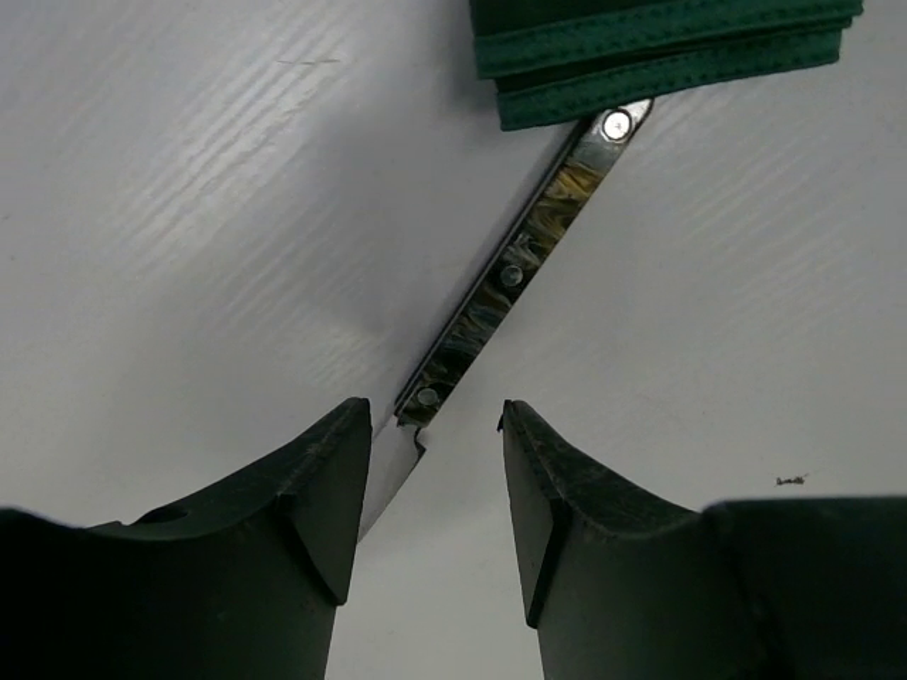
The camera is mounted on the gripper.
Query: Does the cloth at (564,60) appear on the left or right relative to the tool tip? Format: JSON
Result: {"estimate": "right"}
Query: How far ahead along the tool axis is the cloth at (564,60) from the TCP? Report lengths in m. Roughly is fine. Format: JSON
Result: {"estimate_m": 0.03}
